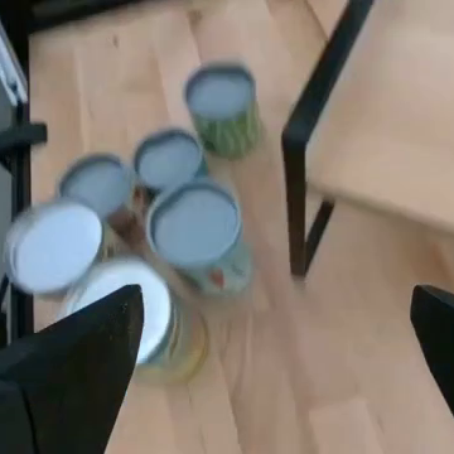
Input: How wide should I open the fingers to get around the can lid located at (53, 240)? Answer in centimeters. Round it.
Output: That'd be about 7 cm.
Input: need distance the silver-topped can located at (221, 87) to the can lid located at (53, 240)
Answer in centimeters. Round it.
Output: It comes to 19 cm.
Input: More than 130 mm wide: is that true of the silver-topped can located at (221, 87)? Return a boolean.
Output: False
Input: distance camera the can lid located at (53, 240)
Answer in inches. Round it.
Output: Maybe 11 in.
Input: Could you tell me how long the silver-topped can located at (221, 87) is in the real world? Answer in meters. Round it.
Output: Looks like 0.08 m.
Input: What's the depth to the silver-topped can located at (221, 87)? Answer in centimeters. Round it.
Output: 36 cm.
